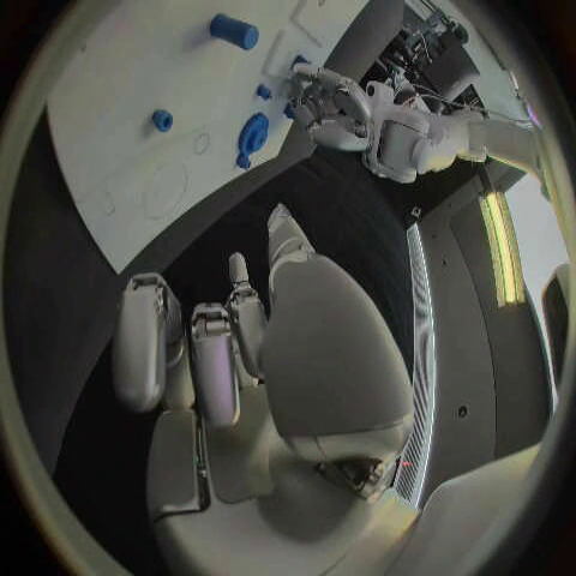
which nearer point (199, 171) or point (413, 221): point (199, 171)
nearer item, point (201, 183) vs point (418, 328): point (201, 183)
point (277, 150) depth from viewpoint (mm): 359
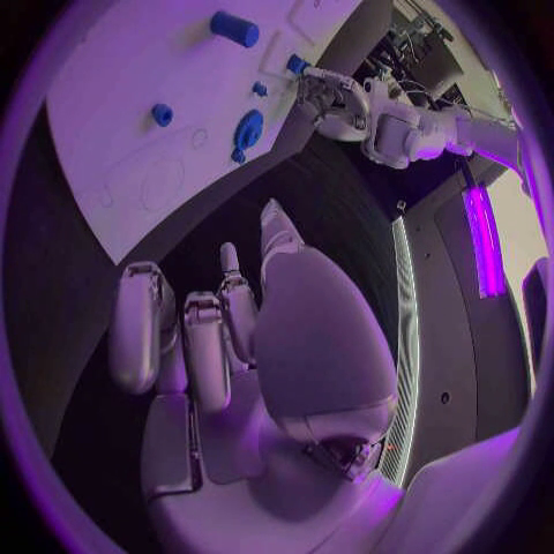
which nearer point (388, 230) or point (350, 249): point (350, 249)
nearer item, point (225, 127) vs point (259, 150): point (225, 127)
point (375, 296) depth from viewpoint (mm): 1239
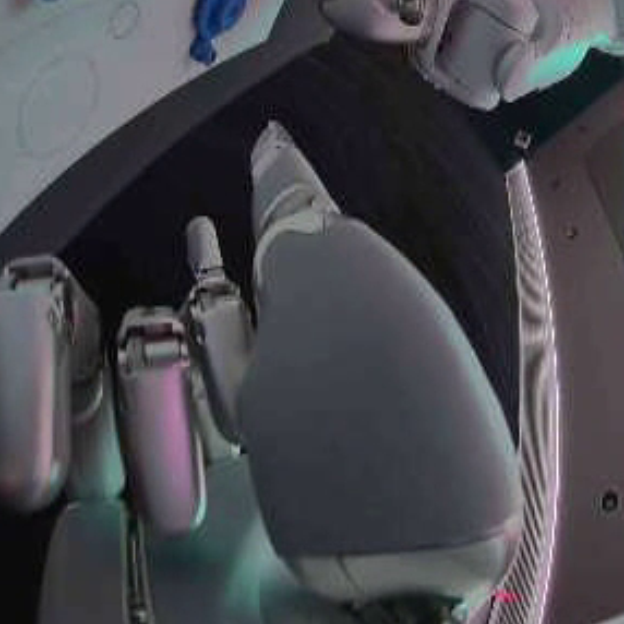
which nearer point (509, 308) or point (243, 51): point (243, 51)
nearer item, point (121, 40) vs point (238, 22): point (121, 40)
point (509, 354) depth from viewpoint (mm): 1427
